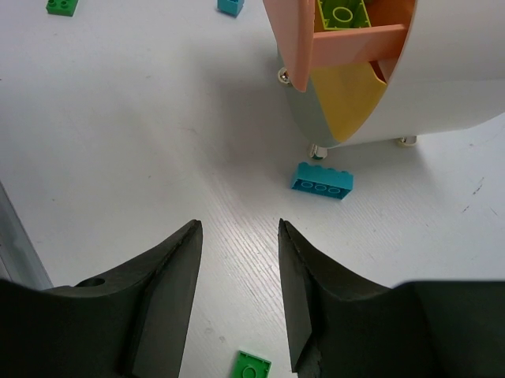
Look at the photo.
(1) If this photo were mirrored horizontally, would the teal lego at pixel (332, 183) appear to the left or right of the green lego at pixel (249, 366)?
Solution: left
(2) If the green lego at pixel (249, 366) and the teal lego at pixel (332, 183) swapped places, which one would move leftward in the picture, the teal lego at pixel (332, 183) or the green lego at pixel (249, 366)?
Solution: the teal lego
